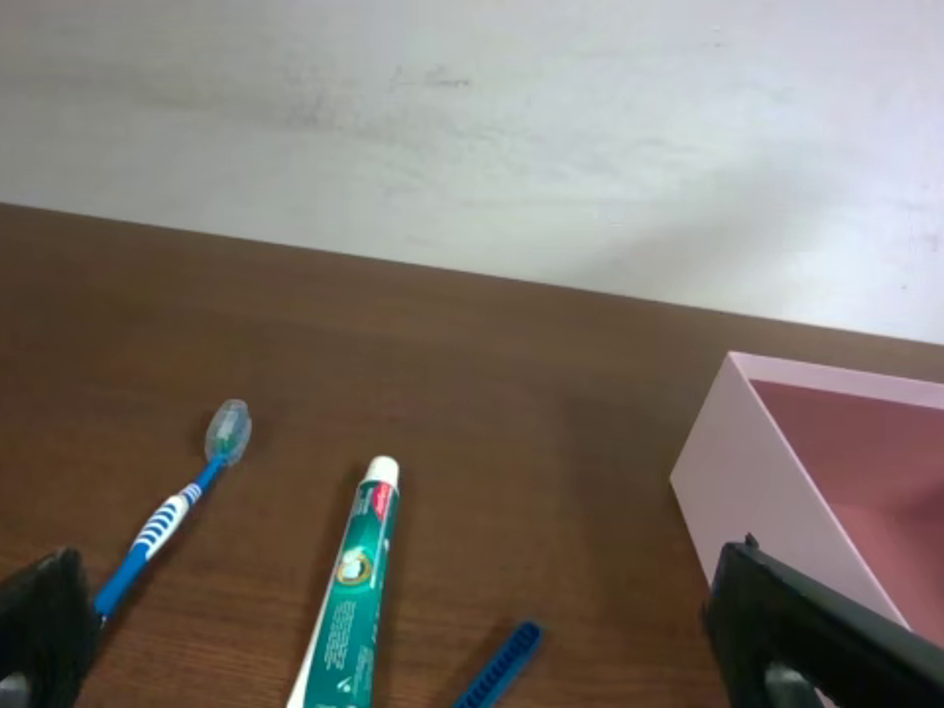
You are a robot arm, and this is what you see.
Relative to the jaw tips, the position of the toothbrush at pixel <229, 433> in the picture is higher.
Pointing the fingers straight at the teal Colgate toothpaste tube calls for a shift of 1.0 inches to the left and 5.7 inches down.
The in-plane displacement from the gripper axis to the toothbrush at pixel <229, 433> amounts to 3.8 inches to the left and 4.7 inches down.
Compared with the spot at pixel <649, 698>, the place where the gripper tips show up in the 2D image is higher.
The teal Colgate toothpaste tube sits 9.6 inches from the camera.
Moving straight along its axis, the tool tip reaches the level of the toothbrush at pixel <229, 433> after 8.8 inches.
